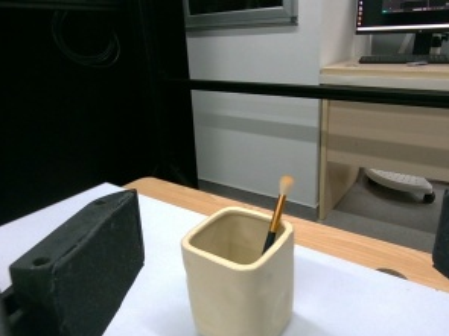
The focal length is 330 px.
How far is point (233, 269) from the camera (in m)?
0.25
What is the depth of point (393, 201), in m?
1.83
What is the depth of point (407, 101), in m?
0.98
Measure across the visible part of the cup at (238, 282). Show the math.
Actual span ≈ 9.3 cm
Edge pixels: (187, 282), (292, 282)
Span in the image = 292 − 187 = 105 px
